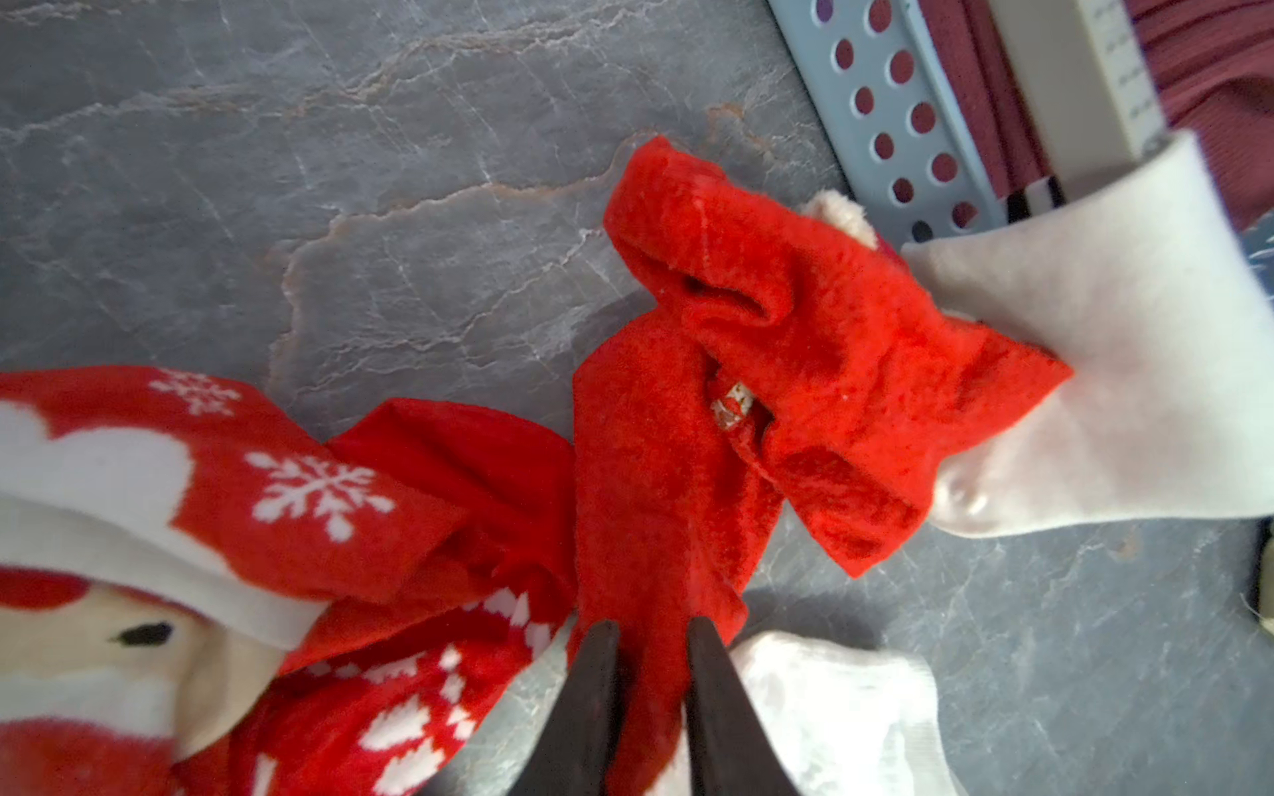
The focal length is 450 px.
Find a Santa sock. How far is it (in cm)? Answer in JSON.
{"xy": [1121, 280], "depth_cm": 9.5}
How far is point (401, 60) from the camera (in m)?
0.128
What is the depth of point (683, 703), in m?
0.068
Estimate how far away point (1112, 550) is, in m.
0.205
